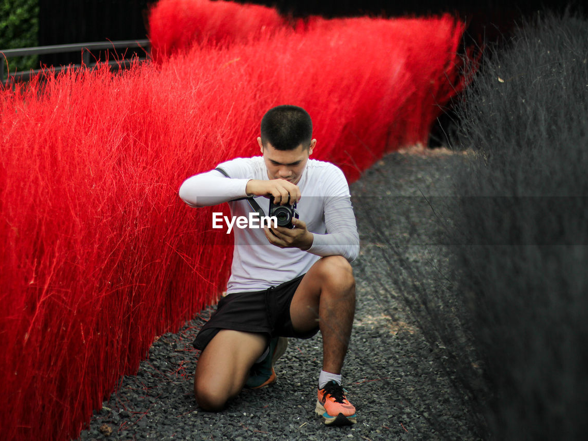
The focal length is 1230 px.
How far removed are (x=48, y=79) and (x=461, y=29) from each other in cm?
967

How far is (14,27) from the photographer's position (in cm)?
1963

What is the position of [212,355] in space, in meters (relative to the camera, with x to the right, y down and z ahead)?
(-0.29, 0.49, 4.46)

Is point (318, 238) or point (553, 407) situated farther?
point (318, 238)

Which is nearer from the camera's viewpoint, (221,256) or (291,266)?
(291,266)

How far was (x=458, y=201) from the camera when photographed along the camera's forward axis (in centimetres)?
435

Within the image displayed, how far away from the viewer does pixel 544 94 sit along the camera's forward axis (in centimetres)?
548

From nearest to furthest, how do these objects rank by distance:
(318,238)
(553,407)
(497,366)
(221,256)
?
1. (553,407)
2. (497,366)
3. (318,238)
4. (221,256)

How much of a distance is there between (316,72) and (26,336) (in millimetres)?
6647

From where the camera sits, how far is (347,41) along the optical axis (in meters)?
12.6

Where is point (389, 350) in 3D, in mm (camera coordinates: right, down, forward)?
(441, 600, 5663)

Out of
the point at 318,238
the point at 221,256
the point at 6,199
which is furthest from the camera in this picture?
the point at 221,256

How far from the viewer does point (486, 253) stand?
323 centimetres

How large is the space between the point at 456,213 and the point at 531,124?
1.08 meters

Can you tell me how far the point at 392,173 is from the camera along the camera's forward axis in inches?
475

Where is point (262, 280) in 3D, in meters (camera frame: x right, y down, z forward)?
(-0.12, 0.24, 4.80)

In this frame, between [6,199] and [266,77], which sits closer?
[6,199]

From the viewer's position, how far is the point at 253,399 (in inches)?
184

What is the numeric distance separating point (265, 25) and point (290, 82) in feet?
29.8

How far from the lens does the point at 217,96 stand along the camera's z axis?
22.0 ft

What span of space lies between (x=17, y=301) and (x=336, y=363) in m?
1.53

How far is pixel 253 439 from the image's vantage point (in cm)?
410

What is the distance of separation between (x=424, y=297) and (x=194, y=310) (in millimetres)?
2849
